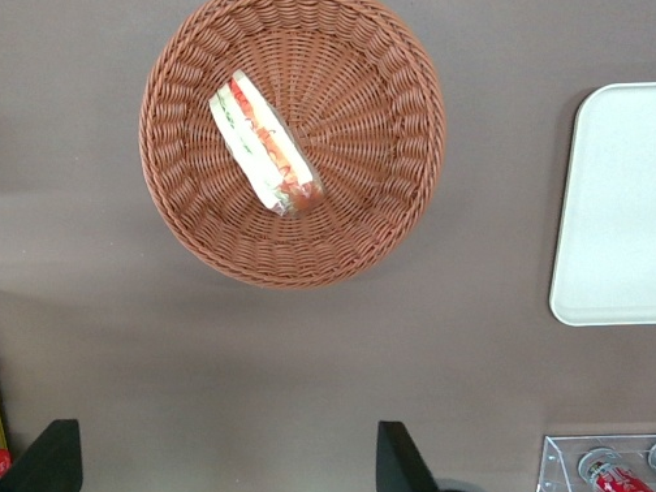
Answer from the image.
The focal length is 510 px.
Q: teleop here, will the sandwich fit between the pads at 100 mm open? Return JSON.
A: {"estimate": true}
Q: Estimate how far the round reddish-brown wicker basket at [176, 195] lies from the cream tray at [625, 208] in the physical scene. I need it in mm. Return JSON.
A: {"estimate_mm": 485}
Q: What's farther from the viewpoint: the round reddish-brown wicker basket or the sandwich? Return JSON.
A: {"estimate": "round reddish-brown wicker basket"}
